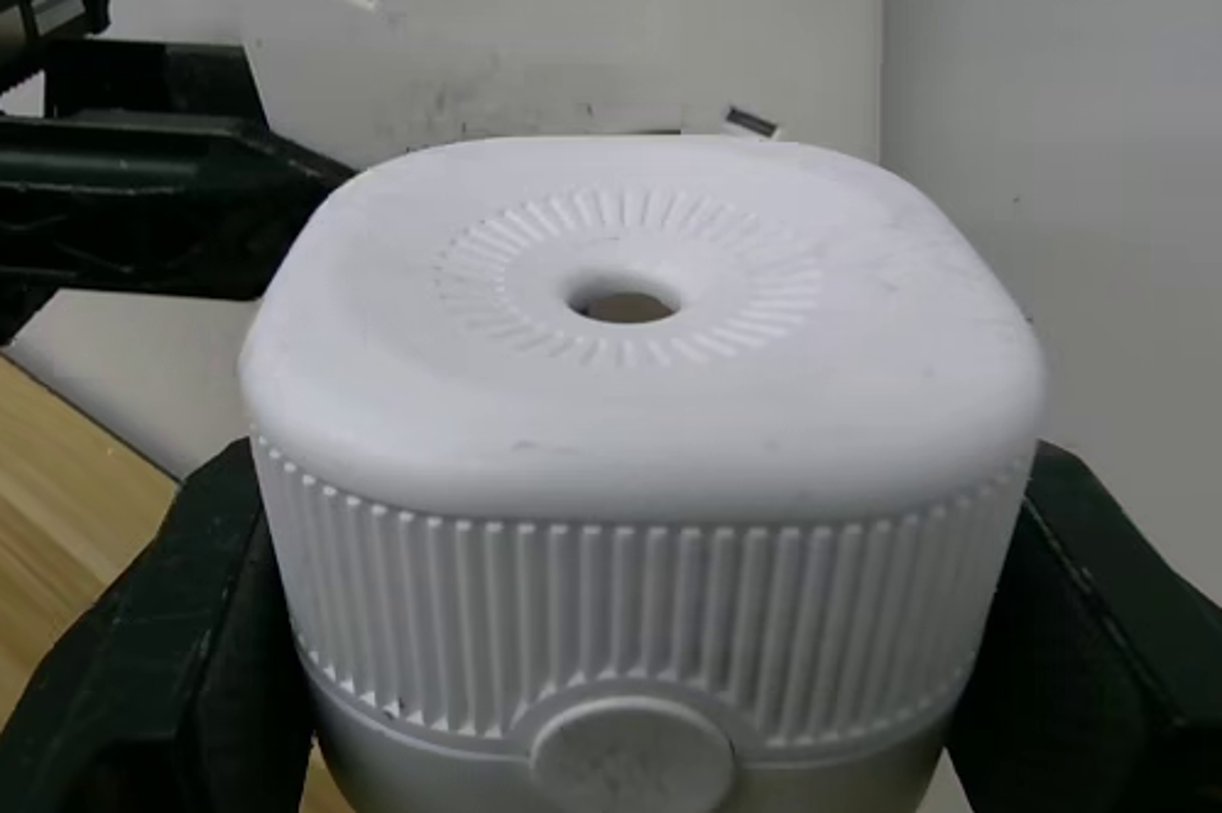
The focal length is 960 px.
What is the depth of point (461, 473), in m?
0.06
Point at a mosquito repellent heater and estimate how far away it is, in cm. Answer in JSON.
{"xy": [640, 488], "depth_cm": 5.7}
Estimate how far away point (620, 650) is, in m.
0.06
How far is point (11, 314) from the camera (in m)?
0.14
